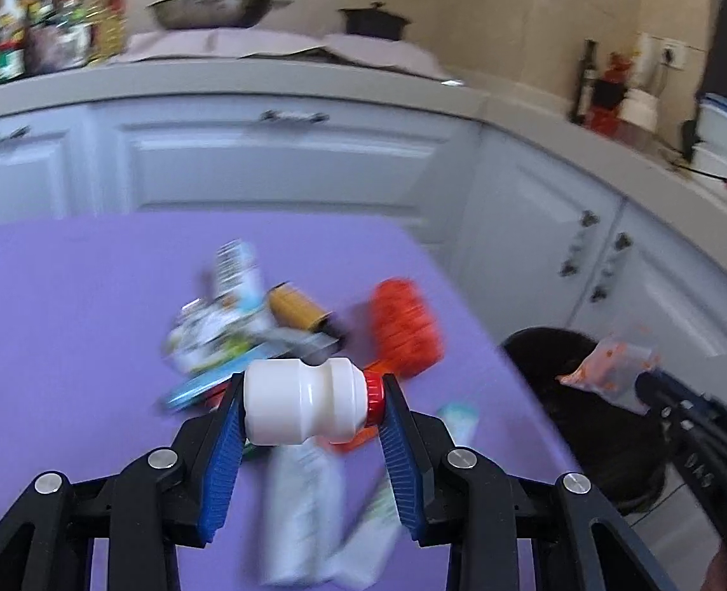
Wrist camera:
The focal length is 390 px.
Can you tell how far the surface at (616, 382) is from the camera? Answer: roughly 8.2 inches
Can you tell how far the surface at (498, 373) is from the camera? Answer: roughly 11.7 inches
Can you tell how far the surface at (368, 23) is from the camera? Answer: roughly 31.9 inches
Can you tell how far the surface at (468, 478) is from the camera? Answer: roughly 2.8 inches
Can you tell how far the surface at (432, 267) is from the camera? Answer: roughly 16.6 inches
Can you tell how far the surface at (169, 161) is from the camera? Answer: roughly 25.4 inches
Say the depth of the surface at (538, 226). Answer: roughly 26.4 inches
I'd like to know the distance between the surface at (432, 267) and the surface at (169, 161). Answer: roughly 21.2 inches
